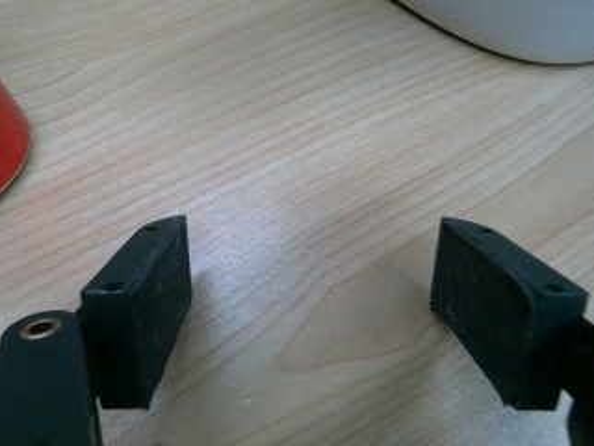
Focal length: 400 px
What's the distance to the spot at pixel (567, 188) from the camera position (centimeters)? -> 12.9cm
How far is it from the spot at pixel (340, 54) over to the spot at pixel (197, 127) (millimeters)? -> 64mm
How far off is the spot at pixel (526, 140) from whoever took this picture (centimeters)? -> 13.9cm
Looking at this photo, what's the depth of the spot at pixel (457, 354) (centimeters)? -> 10.1cm
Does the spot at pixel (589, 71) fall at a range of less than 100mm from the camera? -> no
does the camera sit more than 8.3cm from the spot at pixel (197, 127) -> yes
